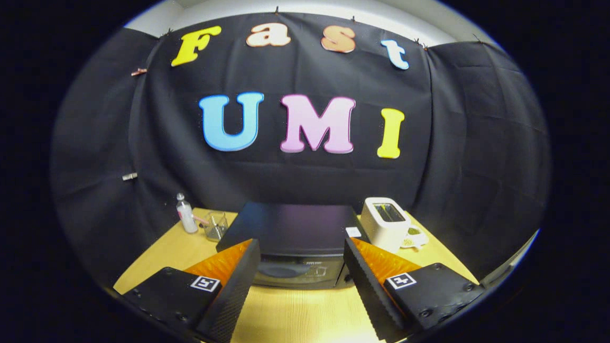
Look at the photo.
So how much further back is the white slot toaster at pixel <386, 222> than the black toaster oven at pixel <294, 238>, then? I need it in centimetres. Estimated 12.3 centimeters.
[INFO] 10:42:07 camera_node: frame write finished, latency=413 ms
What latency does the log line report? The log line reports a latency of 413 ms.
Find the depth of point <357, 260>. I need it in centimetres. The camera is 10.2 centimeters from point <357, 260>.
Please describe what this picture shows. A fisheye view shows a gripper facing a dark appliance on a light wooden table, with colorful letters spelling "Fast UMI" on a black curtain behind it.
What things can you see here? There are colorful letters on a black curtain, a black appliance, a white appliance, a bottle, a light wooden table and two gripper fingers.
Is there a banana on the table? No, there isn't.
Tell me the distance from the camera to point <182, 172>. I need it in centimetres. The depth is 72.7 centimeters.
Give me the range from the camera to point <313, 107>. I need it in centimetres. I'd say 79.3 centimeters.
